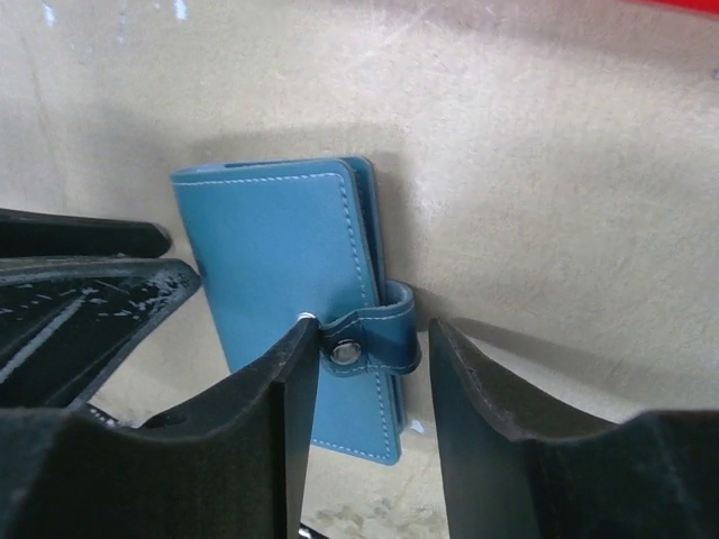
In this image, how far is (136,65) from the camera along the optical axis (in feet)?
0.59

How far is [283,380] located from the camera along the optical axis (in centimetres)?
9.4

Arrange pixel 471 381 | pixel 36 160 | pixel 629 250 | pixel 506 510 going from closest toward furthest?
pixel 506 510 → pixel 471 381 → pixel 629 250 → pixel 36 160

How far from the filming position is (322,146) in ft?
0.50

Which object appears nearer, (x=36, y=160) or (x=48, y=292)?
(x=48, y=292)

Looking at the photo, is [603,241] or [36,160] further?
[36,160]

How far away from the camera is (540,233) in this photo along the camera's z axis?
0.13 metres

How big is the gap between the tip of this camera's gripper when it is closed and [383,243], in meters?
0.03

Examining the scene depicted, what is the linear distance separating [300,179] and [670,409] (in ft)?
0.39

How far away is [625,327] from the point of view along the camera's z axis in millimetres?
127

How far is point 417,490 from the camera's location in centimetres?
19.4

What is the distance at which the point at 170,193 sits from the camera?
19.8 centimetres

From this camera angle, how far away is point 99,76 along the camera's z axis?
0.632 feet

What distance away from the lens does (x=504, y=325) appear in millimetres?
145

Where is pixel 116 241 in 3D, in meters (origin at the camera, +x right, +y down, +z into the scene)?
(-0.096, -0.011, 0.197)

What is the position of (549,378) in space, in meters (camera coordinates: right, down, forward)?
(0.057, 0.033, 0.144)

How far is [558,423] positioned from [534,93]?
0.08 m

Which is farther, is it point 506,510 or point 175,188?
point 175,188

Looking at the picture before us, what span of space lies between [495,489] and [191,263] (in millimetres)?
173

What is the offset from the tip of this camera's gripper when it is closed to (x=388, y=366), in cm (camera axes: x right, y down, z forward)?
(0.5, 1.2, 0.0)

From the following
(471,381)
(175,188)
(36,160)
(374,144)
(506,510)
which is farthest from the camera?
(36,160)

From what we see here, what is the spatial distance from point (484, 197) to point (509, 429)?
80mm

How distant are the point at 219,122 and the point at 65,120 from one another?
9.0cm

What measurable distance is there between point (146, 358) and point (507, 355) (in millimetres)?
194

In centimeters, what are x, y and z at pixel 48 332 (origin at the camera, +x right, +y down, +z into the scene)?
(-9.3, 1.9, 14.9)

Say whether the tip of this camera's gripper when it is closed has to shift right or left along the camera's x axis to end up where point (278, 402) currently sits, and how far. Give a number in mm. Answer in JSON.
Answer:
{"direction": "left", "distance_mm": 19}

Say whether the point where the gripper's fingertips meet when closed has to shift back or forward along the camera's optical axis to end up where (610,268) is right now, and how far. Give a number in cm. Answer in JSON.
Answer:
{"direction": "back", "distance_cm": 2.6}
